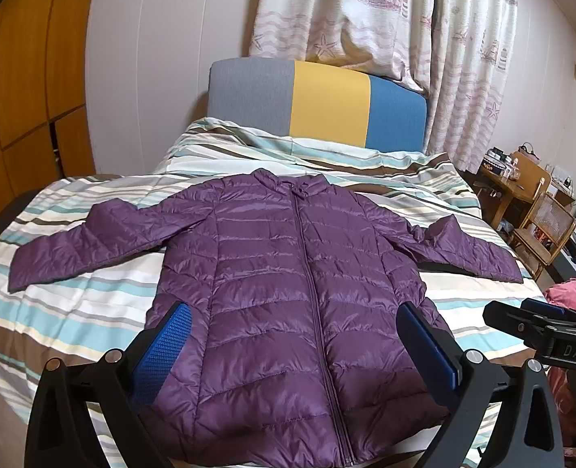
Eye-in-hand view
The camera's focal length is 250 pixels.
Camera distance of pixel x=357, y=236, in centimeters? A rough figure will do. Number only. 48
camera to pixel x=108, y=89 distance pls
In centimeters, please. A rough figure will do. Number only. 110
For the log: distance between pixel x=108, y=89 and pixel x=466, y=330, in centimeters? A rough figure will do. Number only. 203
